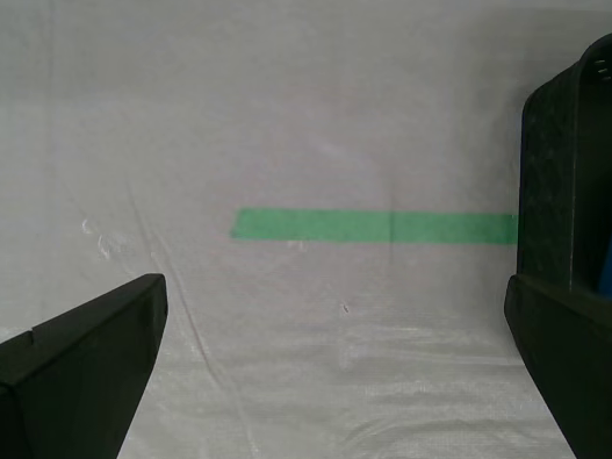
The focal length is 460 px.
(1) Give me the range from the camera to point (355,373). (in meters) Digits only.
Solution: 0.277
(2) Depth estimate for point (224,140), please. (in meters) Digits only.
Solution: 0.271
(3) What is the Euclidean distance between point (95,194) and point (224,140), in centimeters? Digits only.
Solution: 8.4
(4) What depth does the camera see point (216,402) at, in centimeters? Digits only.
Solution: 27.3
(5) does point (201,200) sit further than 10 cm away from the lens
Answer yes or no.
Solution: yes
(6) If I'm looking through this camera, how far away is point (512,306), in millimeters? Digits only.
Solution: 105
